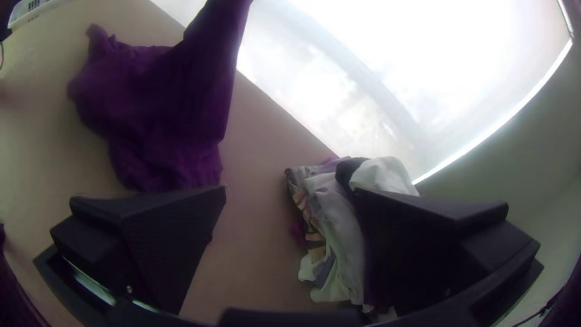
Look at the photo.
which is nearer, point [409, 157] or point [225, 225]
Point [225, 225]

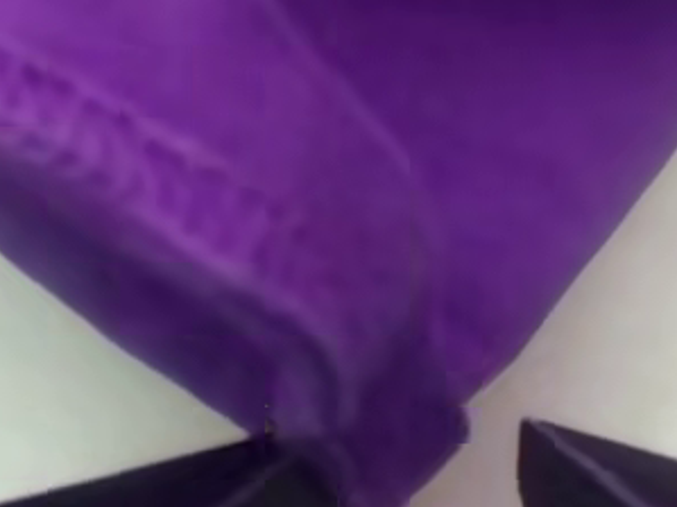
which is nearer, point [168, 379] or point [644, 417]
Point [168, 379]

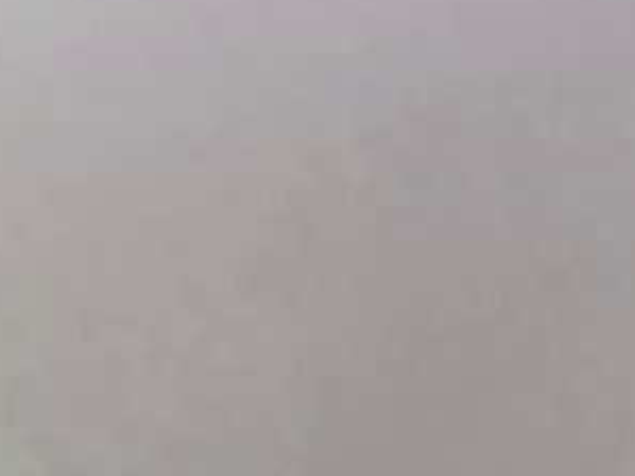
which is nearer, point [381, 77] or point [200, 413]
Point [200, 413]

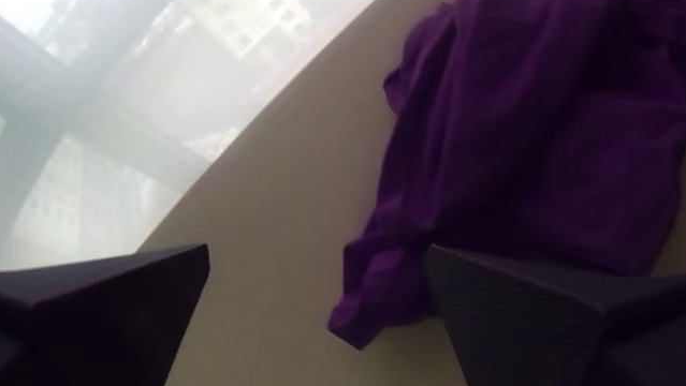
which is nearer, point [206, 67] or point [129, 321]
Point [129, 321]

